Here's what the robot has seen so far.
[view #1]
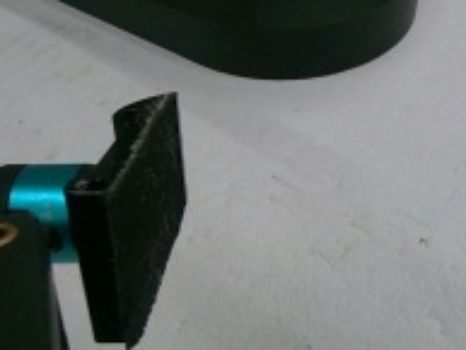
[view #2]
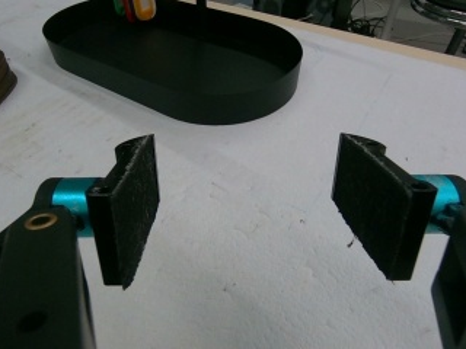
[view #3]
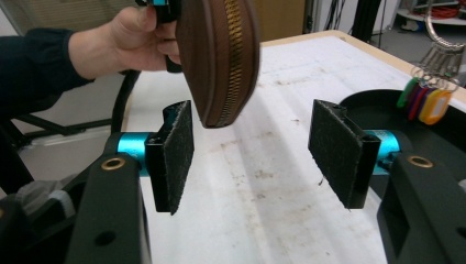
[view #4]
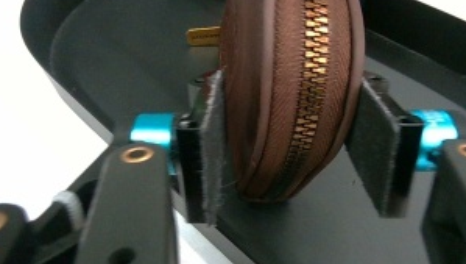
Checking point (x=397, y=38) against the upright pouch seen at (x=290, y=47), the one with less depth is the upright pouch seen at (x=290, y=47).
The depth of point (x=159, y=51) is 7.7 inches.
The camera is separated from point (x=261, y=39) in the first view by 9.5 inches.
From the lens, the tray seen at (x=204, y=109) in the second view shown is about 9.8 inches away.
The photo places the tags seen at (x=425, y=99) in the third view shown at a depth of 11.7 inches.
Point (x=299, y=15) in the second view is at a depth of 63.2 inches.
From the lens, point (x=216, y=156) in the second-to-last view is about 12.4 inches away.
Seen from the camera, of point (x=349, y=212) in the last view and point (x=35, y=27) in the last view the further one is point (x=35, y=27) in the last view.
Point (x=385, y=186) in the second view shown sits 3.3 inches from the camera.
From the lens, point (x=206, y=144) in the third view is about 13.2 inches away.
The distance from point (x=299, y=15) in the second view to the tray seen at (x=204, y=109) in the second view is 62.6 inches.
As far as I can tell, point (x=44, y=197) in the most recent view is 5.7 inches from the camera.
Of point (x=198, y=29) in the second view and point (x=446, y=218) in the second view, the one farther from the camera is point (x=198, y=29) in the second view.
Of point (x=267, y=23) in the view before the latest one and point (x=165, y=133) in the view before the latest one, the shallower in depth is point (x=165, y=133) in the view before the latest one.
